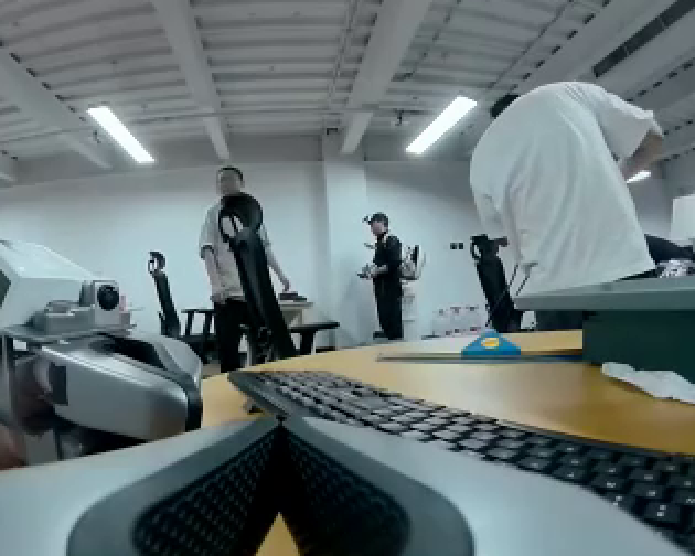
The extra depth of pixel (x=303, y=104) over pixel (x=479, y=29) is 1.20 m.
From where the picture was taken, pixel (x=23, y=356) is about 0.12 m away.
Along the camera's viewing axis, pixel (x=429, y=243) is 4.25 m out.
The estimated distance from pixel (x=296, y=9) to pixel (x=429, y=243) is 3.02 m.
